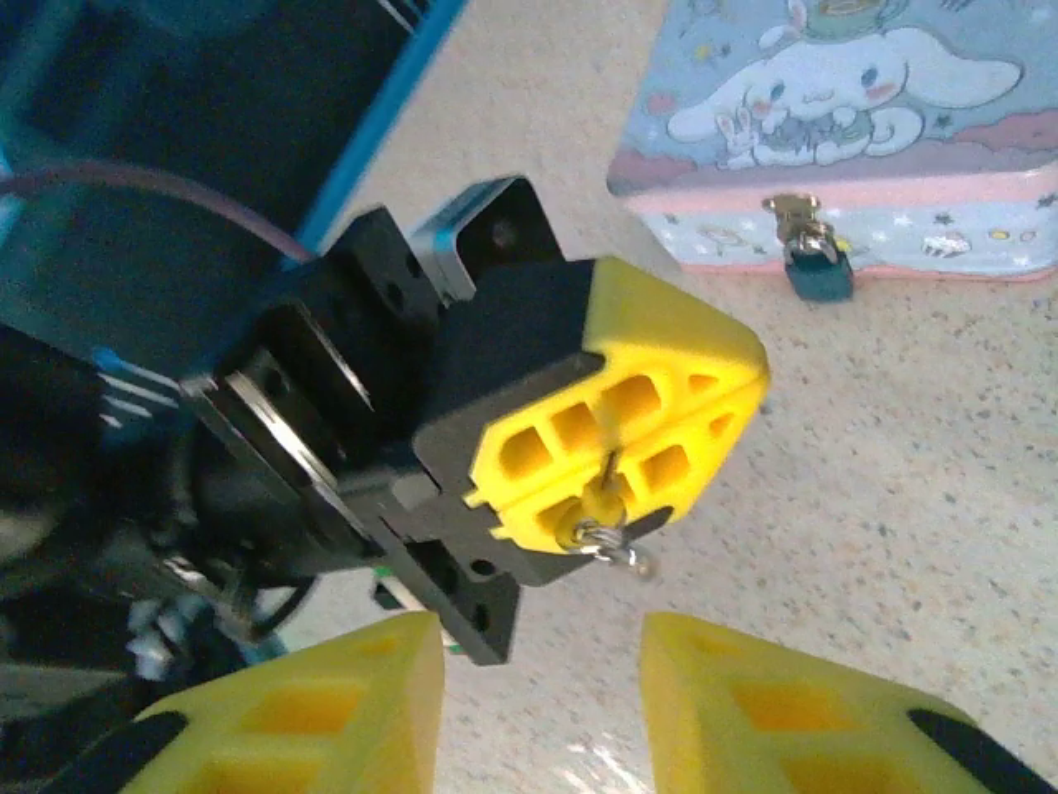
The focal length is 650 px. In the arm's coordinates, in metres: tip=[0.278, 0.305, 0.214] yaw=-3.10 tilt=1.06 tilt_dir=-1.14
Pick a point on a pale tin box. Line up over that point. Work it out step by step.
Pale tin box: pixel (843, 124)
Spot straight below the gripper: (850, 698)
Offset right in the image ~ 0.056 m
Offset up in the image ~ 0.190 m
Image right, in the arm's axes = (cos(yaw), sin(yaw)) = (cos(-3.10), sin(-3.10)) = (-0.999, -0.042)
Image up, in the arm's axes = (-sin(yaw), cos(yaw)) = (0.042, -0.999)
Move = offset right * image right + offset up * image up = 0.056 * (-0.999, -0.042) + 0.190 * (0.042, -0.999) = (-0.048, -0.192) m
New position = tip + move = (0.278, 0.305) + (-0.048, -0.192) = (0.230, 0.113) m
Distance to move = sqrt((-0.048)**2 + (-0.192)**2) = 0.198 m
Lined up already (within 0.02 m)? 0.198 >= 0.02, so no
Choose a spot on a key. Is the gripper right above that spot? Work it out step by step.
Key: pixel (599, 513)
Spot straight below the gripper: (850, 698)
Offset right in the image ~ -0.008 m
Offset up in the image ~ 0.029 m
Image right, in the arm's axes = (cos(yaw), sin(yaw)) = (cos(-3.10), sin(-3.10)) = (-0.999, -0.042)
Image up, in the arm's axes = (-sin(yaw), cos(yaw)) = (0.042, -0.999)
Move = offset right * image right + offset up * image up = -0.008 * (-0.999, -0.042) + 0.029 * (0.042, -0.999) = (0.009, -0.029) m
New position = tip + move = (0.278, 0.305) + (0.009, -0.029) = (0.287, 0.276) m
Distance to move = sqrt(0.009**2 + (-0.029)**2) = 0.030 m
Lined up (within 0.02 m)? 0.030 >= 0.02, so no
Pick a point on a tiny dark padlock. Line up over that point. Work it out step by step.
Tiny dark padlock: pixel (815, 265)
Spot straight below the gripper: (850, 698)
Offset right in the image ~ 0.029 m (as if seen from straight overhead; perspective puts the point's pixel left of the landing spot)
Offset up in the image ~ 0.169 m
Image right, in the arm's axes = (cos(yaw), sin(yaw)) = (cos(-3.10), sin(-3.10)) = (-0.999, -0.042)
Image up, in the arm's axes = (-sin(yaw), cos(yaw)) = (0.042, -0.999)
Move = offset right * image right + offset up * image up = 0.029 * (-0.999, -0.042) + 0.169 * (0.042, -0.999) = (-0.022, -0.170) m
New position = tip + move = (0.278, 0.305) + (-0.022, -0.170) = (0.256, 0.135) m
Distance to move = sqrt((-0.022)**2 + (-0.170)**2) = 0.171 m
Lined up already (within 0.02 m)? 0.171 >= 0.02, so no
